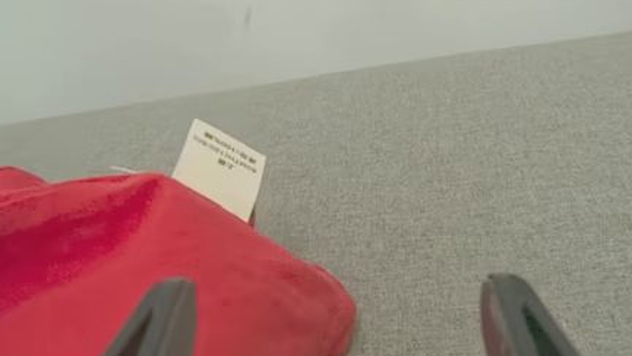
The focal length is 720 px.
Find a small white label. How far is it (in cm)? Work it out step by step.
Pixel: (223, 167)
Opposite edges: (183, 149), (257, 190)
Size in pixels = sqrt((257 - 183)**2 + (190 - 149)**2) = 85 px
Actual size ~ 2.5 cm
Distance from the camera = focal length * actual size / size in pixels = 720 * 2.5 / 85 = 21.2 cm
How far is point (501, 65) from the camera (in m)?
0.411
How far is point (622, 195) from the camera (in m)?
0.279
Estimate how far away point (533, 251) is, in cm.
25.9
